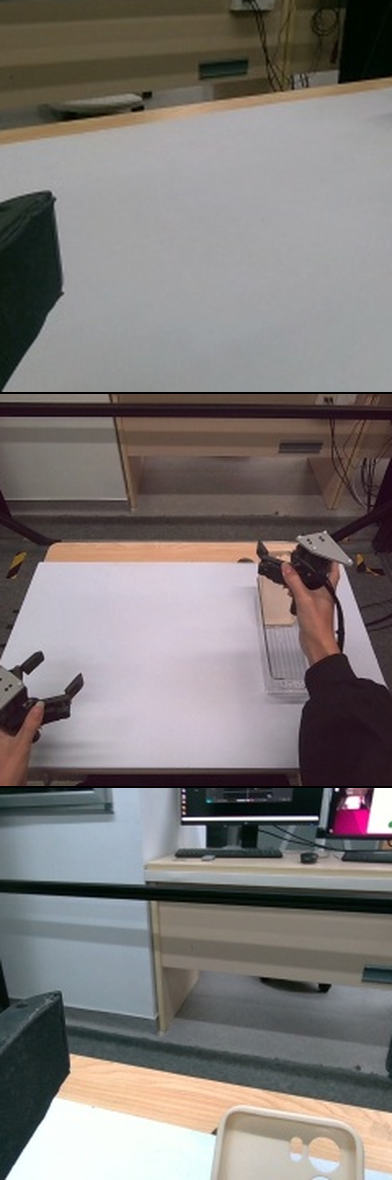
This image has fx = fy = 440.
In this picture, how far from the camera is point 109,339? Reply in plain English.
The picture puts point 109,339 at a depth of 215 mm.
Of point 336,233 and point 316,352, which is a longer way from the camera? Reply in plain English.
Comparing point 336,233 with point 316,352, the object at greater depth is point 336,233.
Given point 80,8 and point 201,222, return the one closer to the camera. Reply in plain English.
Looking at point 80,8 and point 201,222, the camera sits closer to point 201,222.
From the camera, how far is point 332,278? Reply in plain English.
The distance from the camera to point 332,278 comes out to 249 mm.
